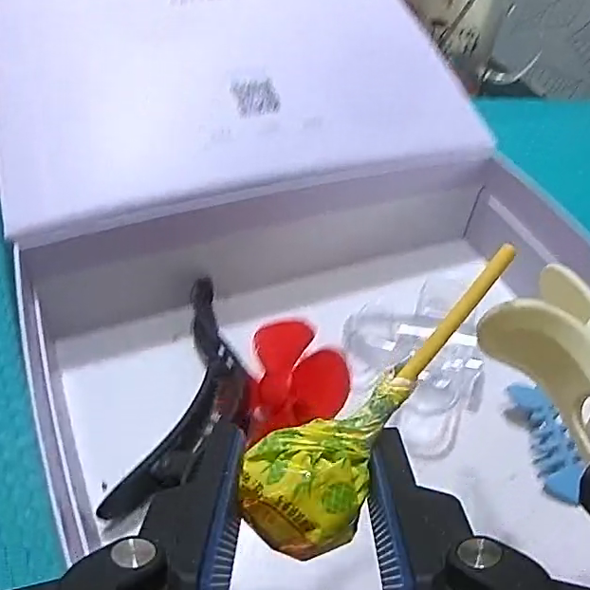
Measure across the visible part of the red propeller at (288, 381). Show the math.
True span: about 3.2 cm
Opposite edges: (255, 381), (349, 383)
Apparent span = sqrt((349 - 255)^2 + (383 - 381)^2) = 94 px
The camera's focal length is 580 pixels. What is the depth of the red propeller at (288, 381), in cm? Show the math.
Depth = focal length * true span / apparent span = 580 * 3.2 / 94 = 19.7 cm
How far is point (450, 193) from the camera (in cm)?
27.1
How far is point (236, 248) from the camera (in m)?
0.24
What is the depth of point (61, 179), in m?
0.20
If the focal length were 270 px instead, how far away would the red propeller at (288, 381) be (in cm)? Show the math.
Depth = focal length * true span / apparent span = 270 * 3.2 / 94 = 9.2 cm
